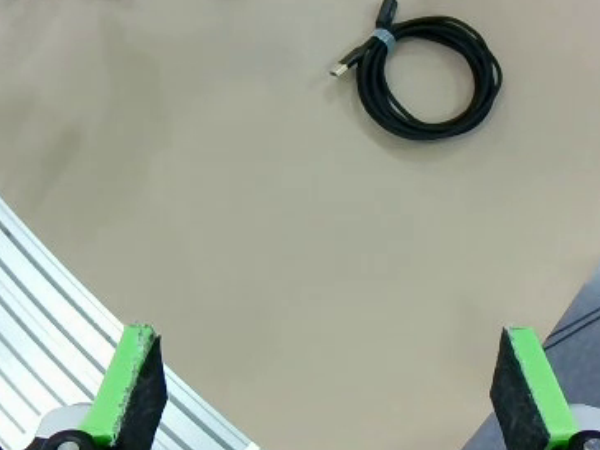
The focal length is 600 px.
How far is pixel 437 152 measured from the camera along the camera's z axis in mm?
499

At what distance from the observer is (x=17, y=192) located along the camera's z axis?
1.590 ft

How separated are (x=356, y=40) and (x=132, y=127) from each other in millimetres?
213

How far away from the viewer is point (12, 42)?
1.673 feet

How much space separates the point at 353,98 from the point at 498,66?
134 mm

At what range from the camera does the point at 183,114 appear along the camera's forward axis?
500 mm

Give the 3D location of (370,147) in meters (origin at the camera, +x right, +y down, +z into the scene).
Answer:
(0.059, -0.065, 0.498)

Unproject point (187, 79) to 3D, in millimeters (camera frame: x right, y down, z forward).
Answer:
(-99, -126, 506)

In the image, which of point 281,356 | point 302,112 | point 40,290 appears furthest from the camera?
point 40,290

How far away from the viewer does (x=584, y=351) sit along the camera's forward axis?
1391 millimetres

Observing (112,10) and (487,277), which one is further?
(112,10)

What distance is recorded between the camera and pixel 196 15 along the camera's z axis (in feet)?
1.697

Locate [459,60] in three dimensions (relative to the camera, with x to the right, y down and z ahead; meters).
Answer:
(0.145, -0.149, 0.515)

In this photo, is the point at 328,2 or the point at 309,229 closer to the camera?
the point at 309,229

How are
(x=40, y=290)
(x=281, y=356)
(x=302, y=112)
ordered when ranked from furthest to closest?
(x=40, y=290) > (x=302, y=112) > (x=281, y=356)

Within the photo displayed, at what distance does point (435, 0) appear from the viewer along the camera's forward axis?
0.526 meters

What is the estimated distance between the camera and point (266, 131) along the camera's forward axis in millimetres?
499

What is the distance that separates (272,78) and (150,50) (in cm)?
11.5

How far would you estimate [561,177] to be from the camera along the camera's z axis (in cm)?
49.8

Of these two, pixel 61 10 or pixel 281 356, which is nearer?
pixel 281 356

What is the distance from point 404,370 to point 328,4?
0.329 m

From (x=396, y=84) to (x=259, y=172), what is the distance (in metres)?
0.143

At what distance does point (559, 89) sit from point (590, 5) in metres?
0.113
